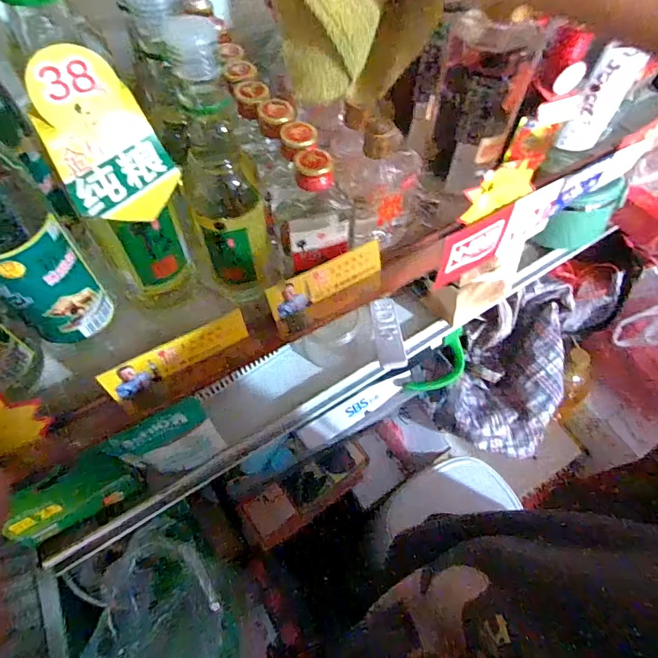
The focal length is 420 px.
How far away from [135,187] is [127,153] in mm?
19

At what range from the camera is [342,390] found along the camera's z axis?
2.019 ft

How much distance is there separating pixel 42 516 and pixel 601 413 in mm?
1191

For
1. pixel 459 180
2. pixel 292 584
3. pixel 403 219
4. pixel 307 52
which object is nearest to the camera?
pixel 307 52

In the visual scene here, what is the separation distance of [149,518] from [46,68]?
1.776ft

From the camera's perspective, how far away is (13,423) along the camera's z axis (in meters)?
0.309

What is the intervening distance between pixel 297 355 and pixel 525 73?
0.442m

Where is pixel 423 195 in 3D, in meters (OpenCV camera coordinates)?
(0.095, -0.133, 0.418)

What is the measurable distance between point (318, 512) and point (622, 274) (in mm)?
793

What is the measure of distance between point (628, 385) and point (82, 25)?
122.9 centimetres

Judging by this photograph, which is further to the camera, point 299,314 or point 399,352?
point 399,352

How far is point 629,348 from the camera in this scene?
3.274 feet

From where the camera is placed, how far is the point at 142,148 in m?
0.249

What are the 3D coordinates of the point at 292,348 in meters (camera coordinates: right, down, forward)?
(-0.055, 0.030, 0.638)

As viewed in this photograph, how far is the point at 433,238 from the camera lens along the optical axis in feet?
1.414

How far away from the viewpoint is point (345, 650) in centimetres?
75.9

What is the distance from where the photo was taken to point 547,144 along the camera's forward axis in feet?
1.457

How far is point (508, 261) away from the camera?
1.945 ft

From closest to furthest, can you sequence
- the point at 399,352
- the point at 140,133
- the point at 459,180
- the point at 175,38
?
the point at 175,38 → the point at 140,133 → the point at 459,180 → the point at 399,352

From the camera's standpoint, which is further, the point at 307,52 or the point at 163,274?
the point at 163,274

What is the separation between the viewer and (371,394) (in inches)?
30.94

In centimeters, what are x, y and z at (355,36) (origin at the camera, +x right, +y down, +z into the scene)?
(1.7, -17.9, 25.7)

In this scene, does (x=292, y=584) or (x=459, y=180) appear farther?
(x=292, y=584)
